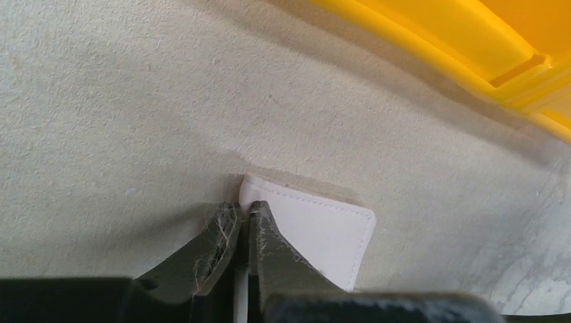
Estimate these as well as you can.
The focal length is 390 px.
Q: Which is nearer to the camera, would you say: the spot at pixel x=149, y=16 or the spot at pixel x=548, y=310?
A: spot at pixel x=149, y=16
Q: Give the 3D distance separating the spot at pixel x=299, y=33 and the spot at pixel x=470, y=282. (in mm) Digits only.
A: 198
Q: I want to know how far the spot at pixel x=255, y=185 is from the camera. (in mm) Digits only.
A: 157
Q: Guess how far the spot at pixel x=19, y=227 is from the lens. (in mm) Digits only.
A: 124
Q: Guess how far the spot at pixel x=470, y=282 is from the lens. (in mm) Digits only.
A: 255
